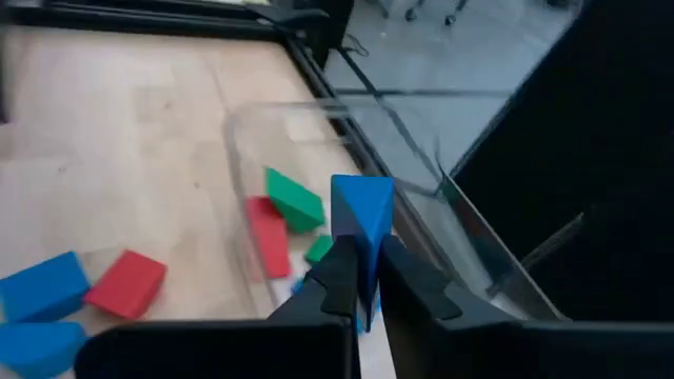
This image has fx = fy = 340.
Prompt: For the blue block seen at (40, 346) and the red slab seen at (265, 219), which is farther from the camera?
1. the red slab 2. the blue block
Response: 1

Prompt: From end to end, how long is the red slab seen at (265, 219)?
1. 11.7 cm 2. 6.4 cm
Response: 2

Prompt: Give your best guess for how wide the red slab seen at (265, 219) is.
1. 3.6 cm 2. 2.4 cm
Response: 2

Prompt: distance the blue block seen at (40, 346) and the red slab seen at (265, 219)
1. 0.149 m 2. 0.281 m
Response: 1

